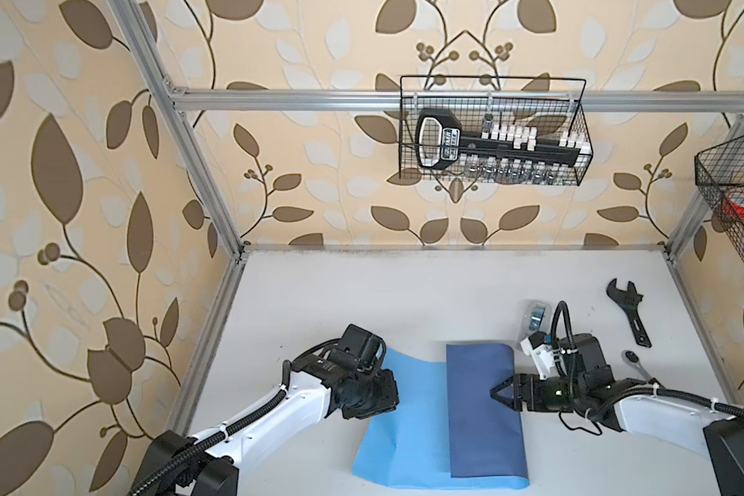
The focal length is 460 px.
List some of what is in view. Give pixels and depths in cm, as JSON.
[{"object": "red handled ratchet wrench", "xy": [630, 357], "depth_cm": 100.2}, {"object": "black adjustable wrench", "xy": [628, 298], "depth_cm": 111.0}]
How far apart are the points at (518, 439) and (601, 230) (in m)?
0.649
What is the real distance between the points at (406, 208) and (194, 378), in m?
0.640
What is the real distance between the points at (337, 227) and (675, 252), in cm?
90.5
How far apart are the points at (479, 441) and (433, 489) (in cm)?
12.8
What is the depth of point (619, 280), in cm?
114.4
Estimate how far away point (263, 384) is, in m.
0.586
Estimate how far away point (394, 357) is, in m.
1.040
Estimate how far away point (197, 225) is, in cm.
108.1
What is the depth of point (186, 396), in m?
1.017
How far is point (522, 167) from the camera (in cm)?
89.3
